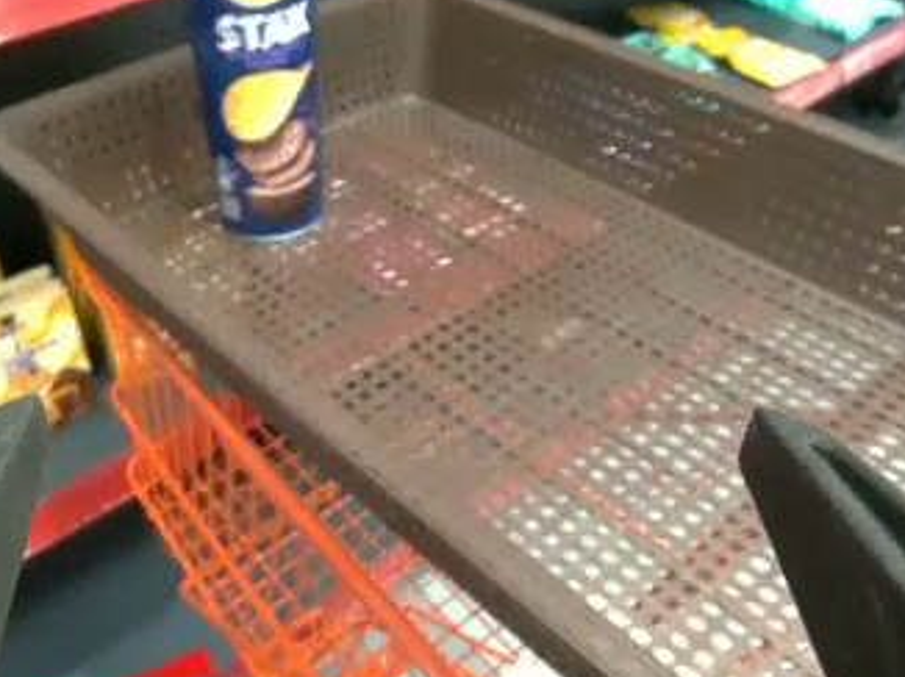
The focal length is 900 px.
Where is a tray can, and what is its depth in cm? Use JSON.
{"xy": [259, 98], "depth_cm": 47.8}
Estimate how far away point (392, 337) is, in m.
0.48
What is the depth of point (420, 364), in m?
0.46
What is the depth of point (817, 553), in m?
0.10
